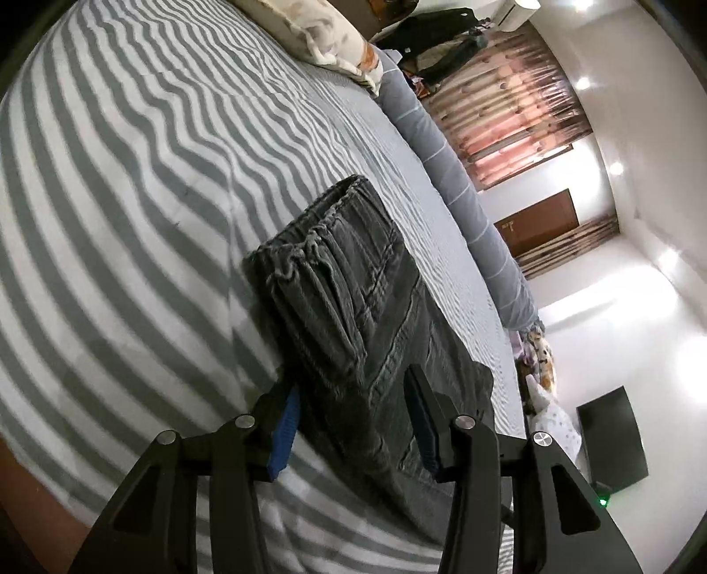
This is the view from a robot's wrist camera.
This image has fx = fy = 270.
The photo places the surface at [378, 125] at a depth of 0.50 meters.
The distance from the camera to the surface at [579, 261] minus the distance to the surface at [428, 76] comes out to 1.31 meters.
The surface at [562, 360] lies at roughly 2.19 meters from the camera.
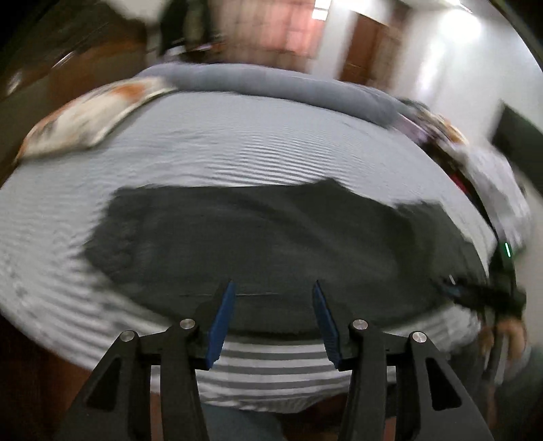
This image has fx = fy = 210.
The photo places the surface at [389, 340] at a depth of 0.06 meters.
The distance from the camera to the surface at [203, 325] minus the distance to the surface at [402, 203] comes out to -0.33 meters.
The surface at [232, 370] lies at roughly 0.16 meters from the camera.
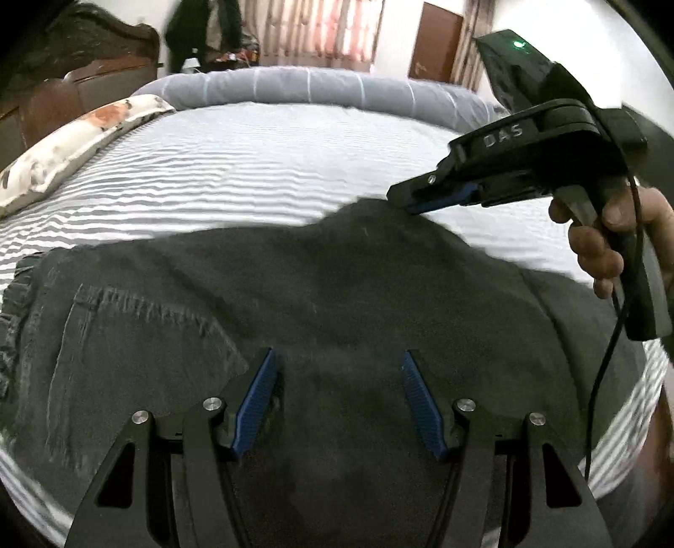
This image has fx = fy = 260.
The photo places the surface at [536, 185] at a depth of 0.13 meters.
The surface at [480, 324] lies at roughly 0.16 meters from the camera.
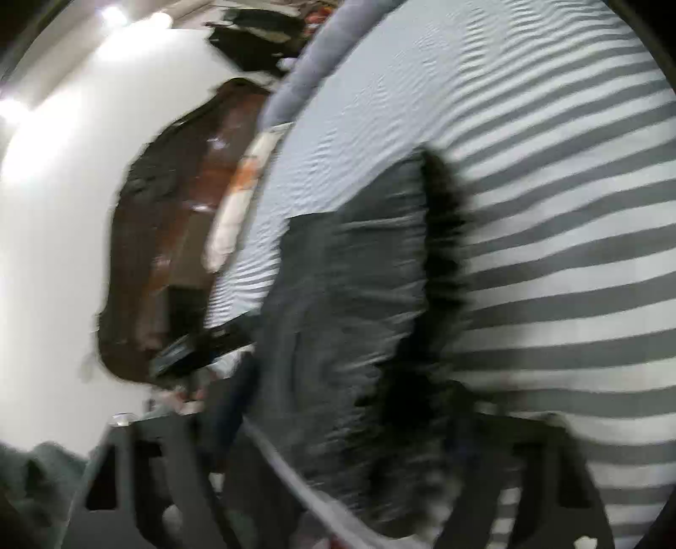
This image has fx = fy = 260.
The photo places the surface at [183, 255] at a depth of 1.13 meters.
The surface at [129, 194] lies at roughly 1.03 meters from the camera.
